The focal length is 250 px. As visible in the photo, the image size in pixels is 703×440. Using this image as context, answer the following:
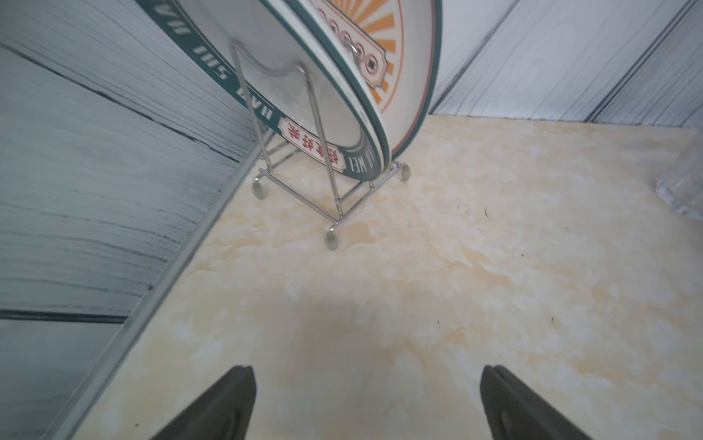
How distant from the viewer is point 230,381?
80mm

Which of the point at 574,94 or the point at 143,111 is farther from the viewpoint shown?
the point at 574,94

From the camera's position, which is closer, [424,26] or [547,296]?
[424,26]

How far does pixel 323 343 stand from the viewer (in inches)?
7.17

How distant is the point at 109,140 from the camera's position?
0.220 metres

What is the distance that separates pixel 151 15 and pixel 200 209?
18.7cm

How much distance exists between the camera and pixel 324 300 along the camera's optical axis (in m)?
0.201

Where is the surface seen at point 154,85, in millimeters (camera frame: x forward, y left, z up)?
(244, 203, 135)

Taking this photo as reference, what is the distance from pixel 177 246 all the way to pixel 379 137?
28.0 cm

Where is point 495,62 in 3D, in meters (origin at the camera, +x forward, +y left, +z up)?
(0.328, -0.182, 0.209)

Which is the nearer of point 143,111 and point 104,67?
point 104,67

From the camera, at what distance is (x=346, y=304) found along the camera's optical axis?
19.9cm

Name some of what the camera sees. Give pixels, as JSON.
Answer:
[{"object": "chrome wire rack", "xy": [330, 178]}]

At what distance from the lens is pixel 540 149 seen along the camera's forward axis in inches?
11.86

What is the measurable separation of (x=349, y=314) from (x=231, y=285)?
0.105 metres

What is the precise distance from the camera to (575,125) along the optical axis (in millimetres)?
329

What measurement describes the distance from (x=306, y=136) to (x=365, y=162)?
9.2cm

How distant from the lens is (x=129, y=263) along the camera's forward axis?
0.248 metres
